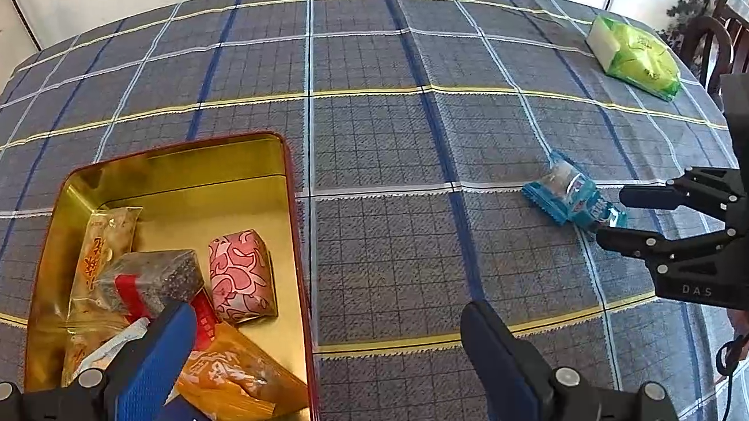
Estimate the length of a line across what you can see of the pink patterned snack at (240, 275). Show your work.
True span ≈ 5.3 cm
Edge pixels: (234, 233), (248, 321)
Span in pixels = √((248 − 234)² + (321 − 233)²) = 89 px
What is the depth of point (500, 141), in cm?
27.3
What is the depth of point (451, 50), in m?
0.346
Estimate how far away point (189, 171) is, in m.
0.242
